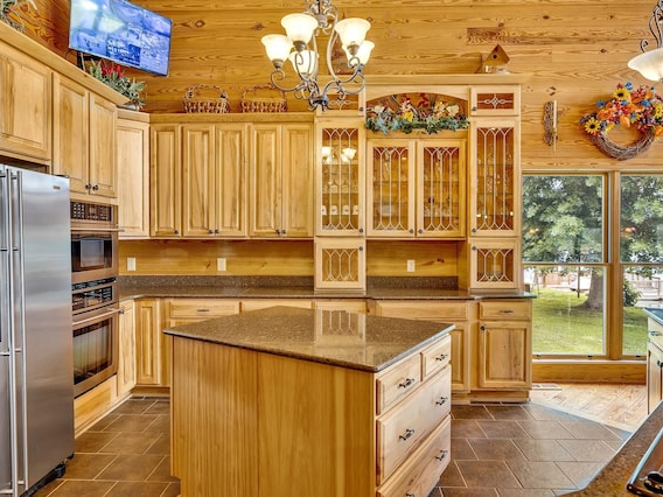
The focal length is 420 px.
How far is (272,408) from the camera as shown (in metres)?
1.74

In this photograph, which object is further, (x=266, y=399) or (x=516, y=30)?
(x=516, y=30)

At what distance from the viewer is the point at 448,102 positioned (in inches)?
153

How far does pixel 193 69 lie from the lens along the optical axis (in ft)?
13.8

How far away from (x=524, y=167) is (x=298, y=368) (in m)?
3.33

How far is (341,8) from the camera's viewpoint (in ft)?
13.6

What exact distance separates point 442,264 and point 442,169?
3.04ft

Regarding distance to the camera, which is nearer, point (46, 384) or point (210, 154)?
point (46, 384)

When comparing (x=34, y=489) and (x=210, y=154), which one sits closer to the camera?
(x=34, y=489)

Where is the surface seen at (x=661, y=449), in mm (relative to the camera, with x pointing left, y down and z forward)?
(-701, 427, 882)

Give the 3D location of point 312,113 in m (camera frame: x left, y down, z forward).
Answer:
(0.17, -1.23, 3.83)

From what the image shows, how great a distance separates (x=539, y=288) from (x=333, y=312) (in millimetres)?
2663

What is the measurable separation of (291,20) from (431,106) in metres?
2.16

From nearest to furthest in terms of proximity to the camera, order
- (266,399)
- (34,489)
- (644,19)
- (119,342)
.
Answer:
1. (266,399)
2. (34,489)
3. (119,342)
4. (644,19)

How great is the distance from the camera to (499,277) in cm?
372

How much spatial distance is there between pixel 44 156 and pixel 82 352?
4.20 ft

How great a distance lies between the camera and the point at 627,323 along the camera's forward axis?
4122 millimetres

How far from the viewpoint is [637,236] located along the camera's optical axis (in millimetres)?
4051

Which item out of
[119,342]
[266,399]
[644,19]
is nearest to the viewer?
[266,399]

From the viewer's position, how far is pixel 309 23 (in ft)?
6.69

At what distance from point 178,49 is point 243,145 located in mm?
1325

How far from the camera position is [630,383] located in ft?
13.2

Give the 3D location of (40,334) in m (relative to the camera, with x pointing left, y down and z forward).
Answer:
(1.53, 0.45, 2.23)
